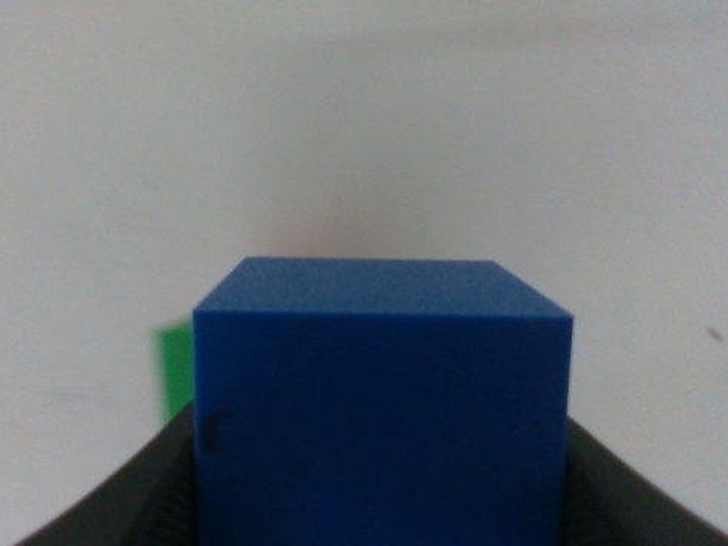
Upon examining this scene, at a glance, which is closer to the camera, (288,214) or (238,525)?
(238,525)

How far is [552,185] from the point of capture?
0.905 feet

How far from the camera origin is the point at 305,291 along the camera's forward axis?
121 mm

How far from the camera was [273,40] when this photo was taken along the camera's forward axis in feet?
0.884

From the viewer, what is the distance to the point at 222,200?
0.911 feet

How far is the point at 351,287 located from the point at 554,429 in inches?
1.74

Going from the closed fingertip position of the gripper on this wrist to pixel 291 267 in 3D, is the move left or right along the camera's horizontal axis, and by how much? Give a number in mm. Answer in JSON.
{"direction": "left", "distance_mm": 19}

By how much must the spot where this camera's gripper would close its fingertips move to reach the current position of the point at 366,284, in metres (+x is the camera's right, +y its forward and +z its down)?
(-0.001, 0.015, -0.029)

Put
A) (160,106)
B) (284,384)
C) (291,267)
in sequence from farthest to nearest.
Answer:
(160,106), (291,267), (284,384)

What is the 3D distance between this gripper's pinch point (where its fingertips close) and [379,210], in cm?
16.9

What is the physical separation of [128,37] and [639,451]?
0.261m

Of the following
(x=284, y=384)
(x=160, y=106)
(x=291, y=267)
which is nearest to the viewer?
(x=284, y=384)

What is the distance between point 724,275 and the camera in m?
0.273

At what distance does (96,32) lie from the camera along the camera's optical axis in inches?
10.63

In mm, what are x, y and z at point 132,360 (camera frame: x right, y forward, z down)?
(-95, 278, 36)

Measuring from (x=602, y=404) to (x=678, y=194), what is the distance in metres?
0.087

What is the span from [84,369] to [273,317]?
0.694 feet

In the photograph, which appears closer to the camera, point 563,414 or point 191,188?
point 563,414

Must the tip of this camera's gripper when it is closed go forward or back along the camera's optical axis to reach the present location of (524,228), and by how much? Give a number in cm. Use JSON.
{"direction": "forward", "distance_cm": 15.8}

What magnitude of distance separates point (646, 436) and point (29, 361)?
25.2 centimetres

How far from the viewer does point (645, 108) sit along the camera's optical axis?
272mm

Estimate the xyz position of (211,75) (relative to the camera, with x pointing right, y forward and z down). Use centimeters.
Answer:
(-6.1, 27.2, -7.9)

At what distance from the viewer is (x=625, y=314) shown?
0.907ft

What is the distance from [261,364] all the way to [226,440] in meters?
0.012

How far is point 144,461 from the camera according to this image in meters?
0.093

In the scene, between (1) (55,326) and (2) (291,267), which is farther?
(1) (55,326)

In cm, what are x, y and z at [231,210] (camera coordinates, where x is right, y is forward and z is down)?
(-5.4, 27.8, -2.6)
